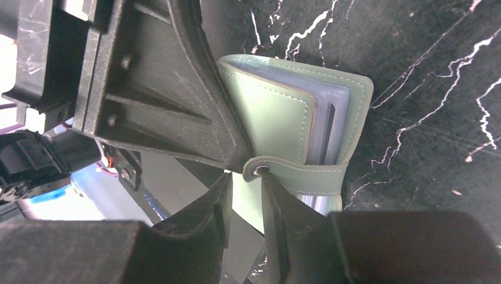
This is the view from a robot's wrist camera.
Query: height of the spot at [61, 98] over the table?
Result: 9.5 cm
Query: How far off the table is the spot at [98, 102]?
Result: 8.4 cm
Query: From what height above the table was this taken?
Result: 12.3 cm
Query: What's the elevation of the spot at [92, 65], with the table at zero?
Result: 8.2 cm
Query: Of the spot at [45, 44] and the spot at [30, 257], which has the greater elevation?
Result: The spot at [30, 257]
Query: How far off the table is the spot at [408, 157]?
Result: 0.0 cm
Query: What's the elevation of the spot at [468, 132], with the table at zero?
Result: 0.0 cm
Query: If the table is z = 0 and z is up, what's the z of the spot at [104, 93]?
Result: 8.1 cm
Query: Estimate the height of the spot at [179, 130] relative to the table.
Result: 5.6 cm
